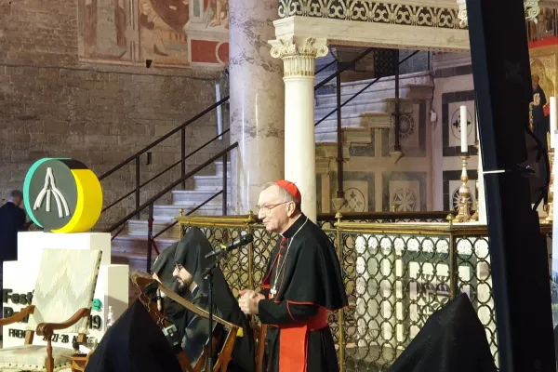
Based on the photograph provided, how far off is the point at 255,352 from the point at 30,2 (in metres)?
12.5

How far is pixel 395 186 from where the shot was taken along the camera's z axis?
1933 centimetres

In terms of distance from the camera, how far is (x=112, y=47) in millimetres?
21821

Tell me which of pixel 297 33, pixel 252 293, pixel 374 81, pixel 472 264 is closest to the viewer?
pixel 252 293

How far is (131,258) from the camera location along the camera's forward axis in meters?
17.5

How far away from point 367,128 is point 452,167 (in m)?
1.12

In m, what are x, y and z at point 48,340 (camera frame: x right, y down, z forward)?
(-1.33, 0.89, 9.23)

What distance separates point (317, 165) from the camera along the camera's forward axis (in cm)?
1834

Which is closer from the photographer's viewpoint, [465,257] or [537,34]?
[465,257]

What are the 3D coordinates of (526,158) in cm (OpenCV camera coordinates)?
(53, -6, 340)

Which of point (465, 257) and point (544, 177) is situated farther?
point (465, 257)

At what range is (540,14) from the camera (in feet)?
52.8

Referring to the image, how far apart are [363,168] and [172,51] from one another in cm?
486

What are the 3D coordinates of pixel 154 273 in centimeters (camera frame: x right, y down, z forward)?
(-74, 53, 958)

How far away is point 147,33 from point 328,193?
515 centimetres

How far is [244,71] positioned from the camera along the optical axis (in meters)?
16.3

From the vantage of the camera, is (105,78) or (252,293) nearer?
(252,293)

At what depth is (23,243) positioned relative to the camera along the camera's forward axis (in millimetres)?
11415

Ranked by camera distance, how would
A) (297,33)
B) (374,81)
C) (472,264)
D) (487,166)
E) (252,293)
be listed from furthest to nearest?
(374,81) > (297,33) > (472,264) > (252,293) > (487,166)

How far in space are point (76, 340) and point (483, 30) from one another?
22.9ft

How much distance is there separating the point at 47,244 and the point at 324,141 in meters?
7.95

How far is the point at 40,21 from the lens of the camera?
2077cm

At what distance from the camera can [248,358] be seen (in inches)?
349
